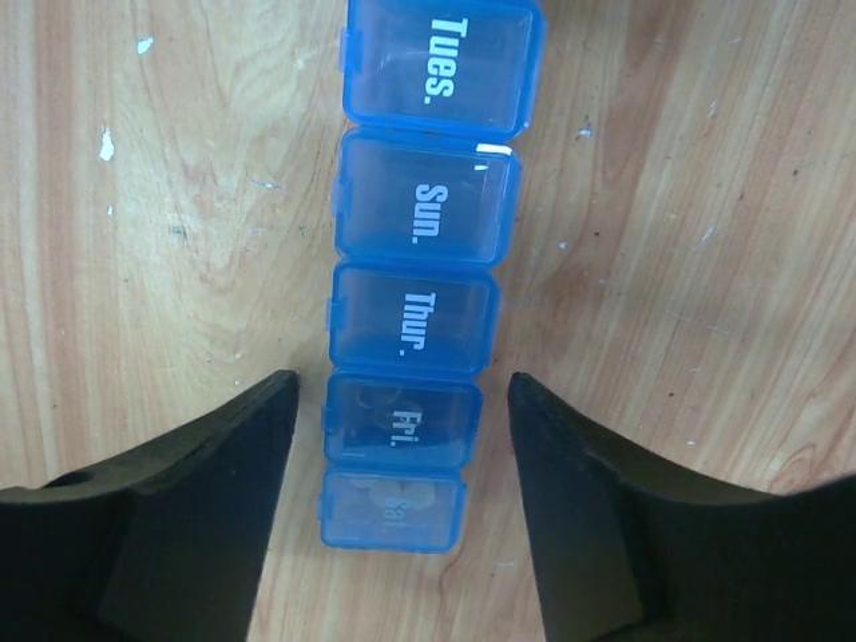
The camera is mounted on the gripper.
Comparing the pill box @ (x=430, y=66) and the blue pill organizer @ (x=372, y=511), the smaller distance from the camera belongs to the pill box.
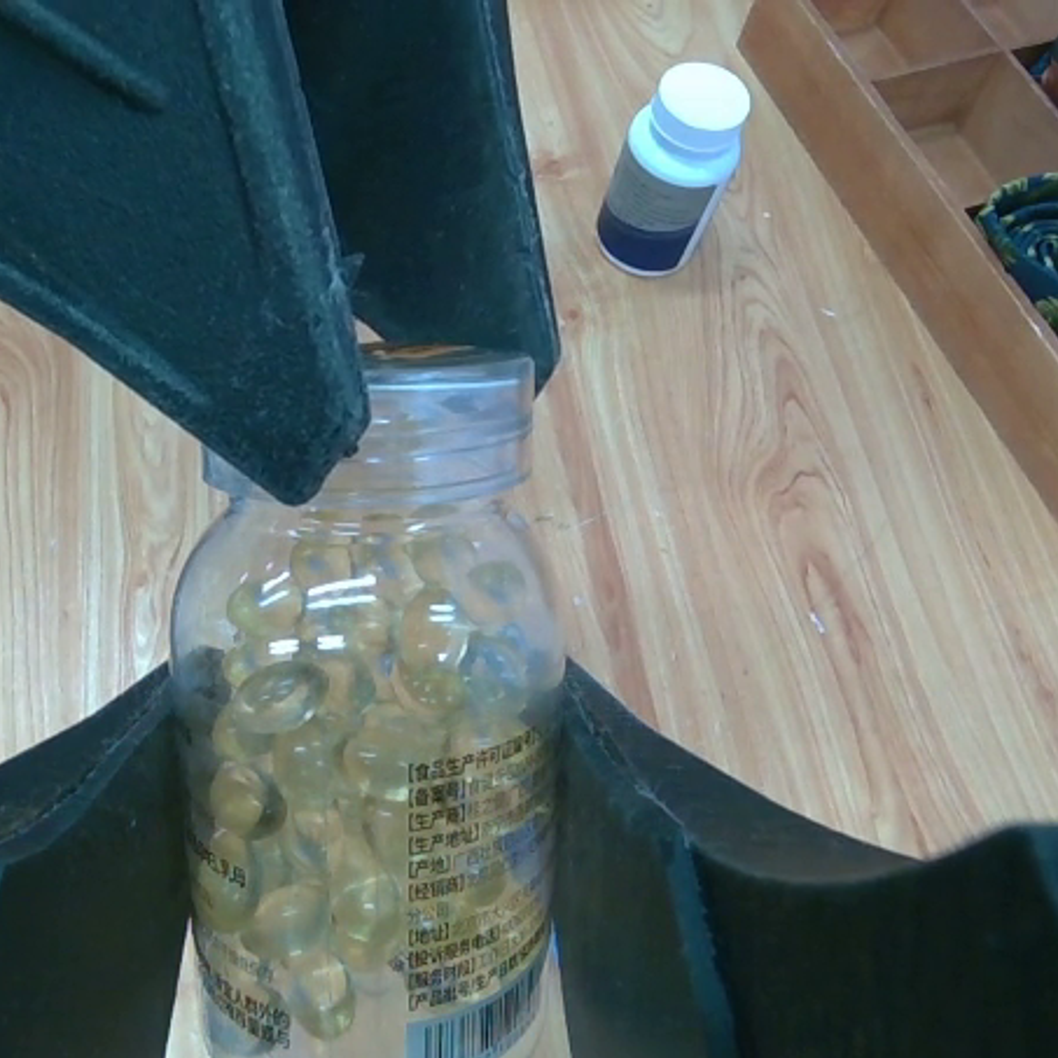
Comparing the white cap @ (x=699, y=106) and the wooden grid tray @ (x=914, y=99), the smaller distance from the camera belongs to the white cap.
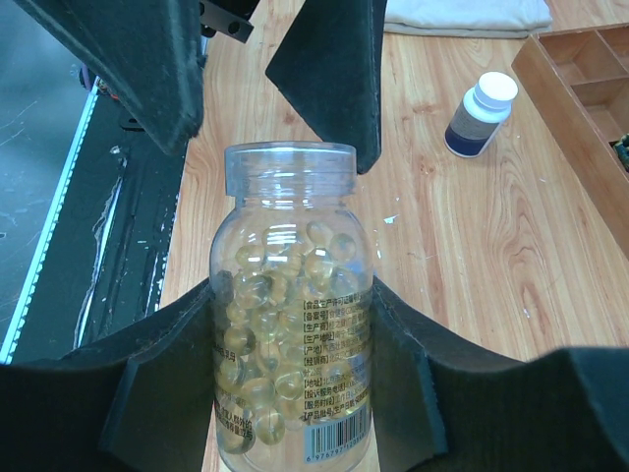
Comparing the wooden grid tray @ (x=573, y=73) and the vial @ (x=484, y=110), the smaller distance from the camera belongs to the vial.
